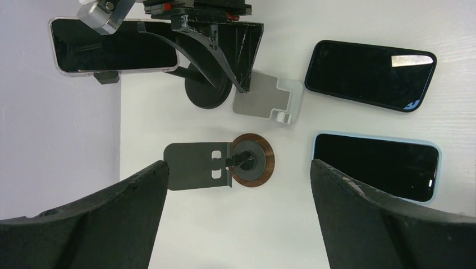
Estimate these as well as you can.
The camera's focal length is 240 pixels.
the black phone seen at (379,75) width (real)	7.6 centimetres
